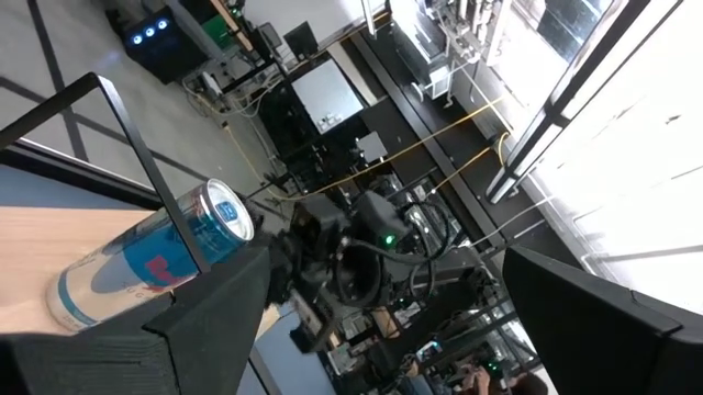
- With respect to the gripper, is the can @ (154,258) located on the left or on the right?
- Left, I think.
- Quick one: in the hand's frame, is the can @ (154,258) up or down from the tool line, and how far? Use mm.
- It's 61 millimetres down.
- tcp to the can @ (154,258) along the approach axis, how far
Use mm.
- That'd be 110 millimetres.
